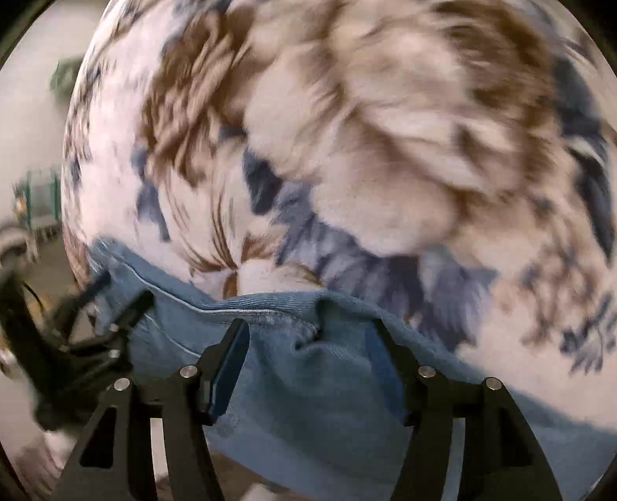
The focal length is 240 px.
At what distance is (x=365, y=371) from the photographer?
0.332 feet

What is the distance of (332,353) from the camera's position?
0.348 feet

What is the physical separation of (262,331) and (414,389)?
8.2 centimetres

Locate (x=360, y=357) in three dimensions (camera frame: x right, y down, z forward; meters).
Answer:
(0.024, 0.049, 0.102)

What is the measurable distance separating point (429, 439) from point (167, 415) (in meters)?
0.073

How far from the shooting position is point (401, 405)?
61 millimetres

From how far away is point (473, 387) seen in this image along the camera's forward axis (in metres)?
0.061

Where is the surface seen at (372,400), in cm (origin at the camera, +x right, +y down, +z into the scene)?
(3.1, 7.1, 9.7)

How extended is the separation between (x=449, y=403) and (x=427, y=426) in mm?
12

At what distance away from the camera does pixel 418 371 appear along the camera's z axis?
0.227ft

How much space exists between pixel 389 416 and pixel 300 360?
0.176ft

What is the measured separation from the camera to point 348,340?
0.105 m

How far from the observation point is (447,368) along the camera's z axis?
83 mm

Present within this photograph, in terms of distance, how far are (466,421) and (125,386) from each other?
0.117 metres

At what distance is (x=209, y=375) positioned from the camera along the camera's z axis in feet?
0.232

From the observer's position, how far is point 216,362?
0.078 metres

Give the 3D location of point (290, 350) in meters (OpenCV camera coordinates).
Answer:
(-0.009, 0.050, 0.113)

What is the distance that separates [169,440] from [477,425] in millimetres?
91
